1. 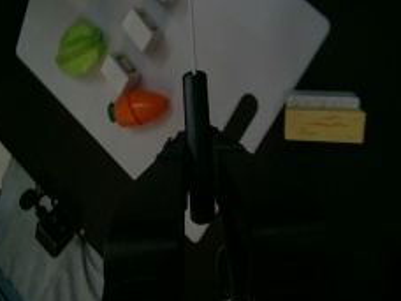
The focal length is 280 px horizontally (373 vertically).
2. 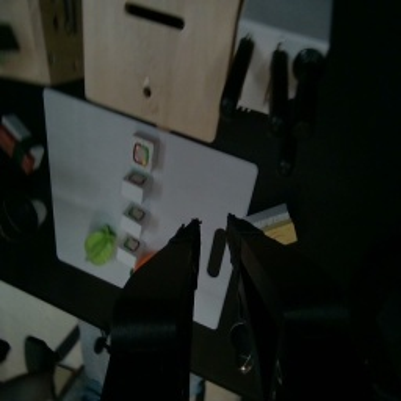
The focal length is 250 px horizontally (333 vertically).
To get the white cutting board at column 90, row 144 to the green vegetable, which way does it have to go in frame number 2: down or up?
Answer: down
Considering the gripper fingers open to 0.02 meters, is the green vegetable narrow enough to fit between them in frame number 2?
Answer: Nope
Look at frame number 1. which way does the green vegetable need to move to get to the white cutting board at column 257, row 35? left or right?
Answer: right
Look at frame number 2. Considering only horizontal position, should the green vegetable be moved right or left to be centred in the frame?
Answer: right
